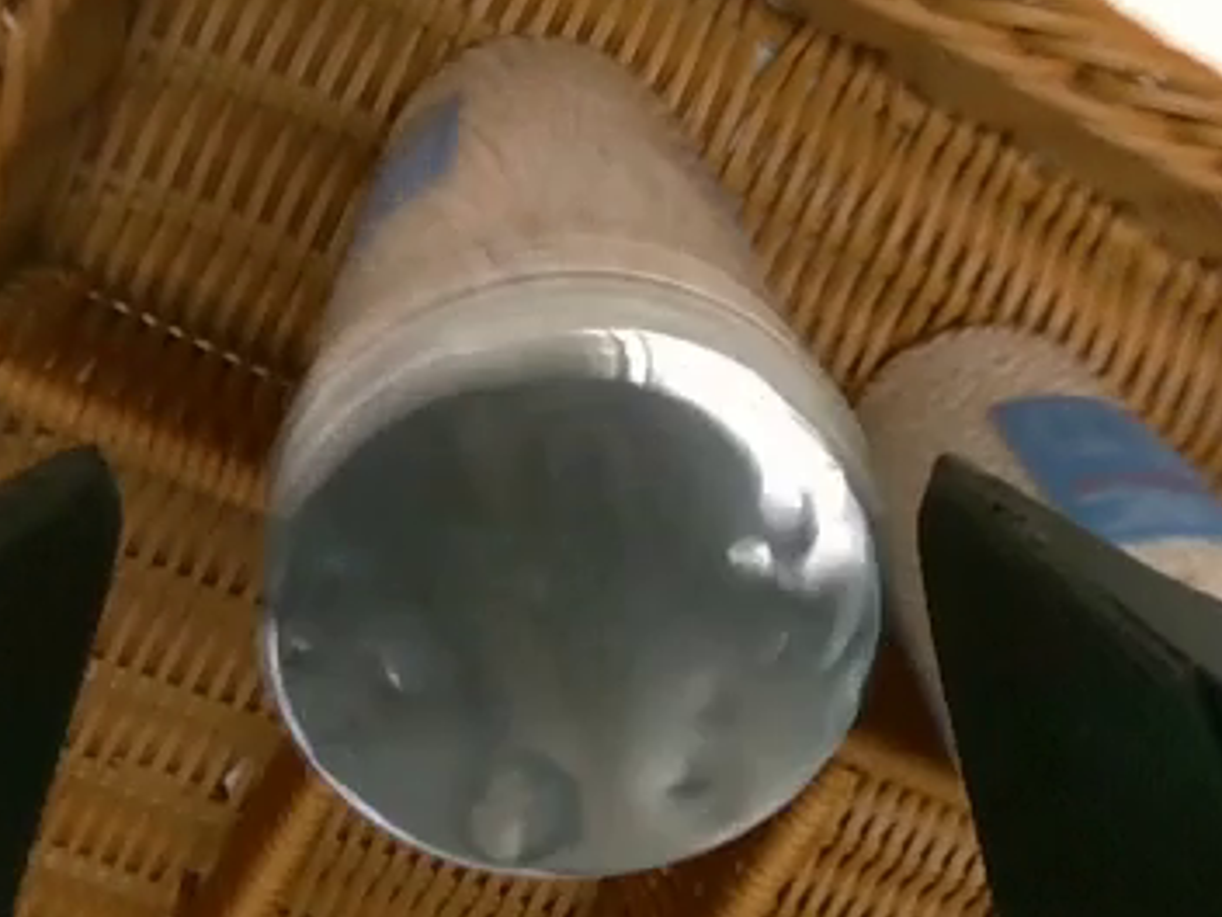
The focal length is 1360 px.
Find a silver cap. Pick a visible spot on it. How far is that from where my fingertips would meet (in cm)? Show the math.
Where the fingertips would meet: pixel (512, 485), depth ~ 14.9 cm
Silver cap: pixel (574, 623), depth ~ 12.3 cm
Ahead = object depth - fingertip depth = 12.3 - 14.9 = -2.6 cm
Right of the fingertips ~ 0.7 cm
Down from the fingertips ~ 1.0 cm
Total distance = sqrt(ahead**2 + right**2 + down**2) = sqrt((-2.6)**2 + 0.7**2 + 1.0**2) = 2.9 cm
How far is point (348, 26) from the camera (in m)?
0.249
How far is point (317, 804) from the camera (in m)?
0.244
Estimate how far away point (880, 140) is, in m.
0.264
